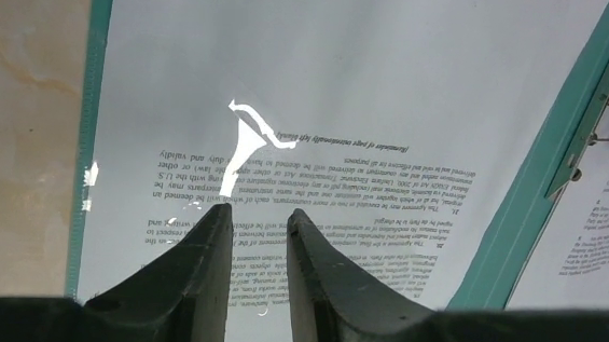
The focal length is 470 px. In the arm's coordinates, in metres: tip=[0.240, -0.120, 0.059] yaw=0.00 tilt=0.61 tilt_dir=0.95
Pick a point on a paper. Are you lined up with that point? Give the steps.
Paper: pixel (347, 40)
Where the gripper would land if it went straight down: (211, 165)
Gap right in the picture ≈ 0.058 m
Gap up in the picture ≈ 0.048 m
Picture right, in the arm's axes = (cos(yaw), sin(yaw)) = (cos(0.00), sin(0.00)) = (1.000, 0.000)
Picture up, in the arm's axes = (-sin(yaw), cos(yaw)) = (0.000, 1.000)
Move = gap right × picture right + gap up × picture up = 0.058 × (1.000, 0.000) + 0.048 × (0.000, 1.000) = (0.058, 0.048) m
Goal = tip + move = (0.240, -0.120) + (0.058, 0.048) = (0.298, -0.072) m
Distance to move = √(0.058² + 0.048²) = 0.075 m
Lined up (within 0.02 m)? 0.075 ≥ 0.02, so no
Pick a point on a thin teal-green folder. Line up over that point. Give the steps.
Thin teal-green folder: pixel (512, 232)
Where the gripper would land if it went straight down: (211, 165)
Gap right in the picture ≈ 0.184 m
Gap up in the picture ≈ -0.070 m
Picture right, in the arm's axes = (cos(yaw), sin(yaw)) = (cos(0.00), sin(0.00)) = (1.000, 0.000)
Picture up, in the arm's axes = (-sin(yaw), cos(yaw)) = (0.000, 1.000)
Move = gap right × picture right + gap up × picture up = 0.184 × (1.000, 0.000) + (-0.070) × (0.000, 1.000) = (0.184, -0.070) m
Goal = tip + move = (0.240, -0.120) + (0.184, -0.070) = (0.424, -0.190) m
Distance to move = √(0.184² + (-0.070)²) = 0.197 m
Already lined up (within 0.02 m)? 0.197 ≥ 0.02, so no
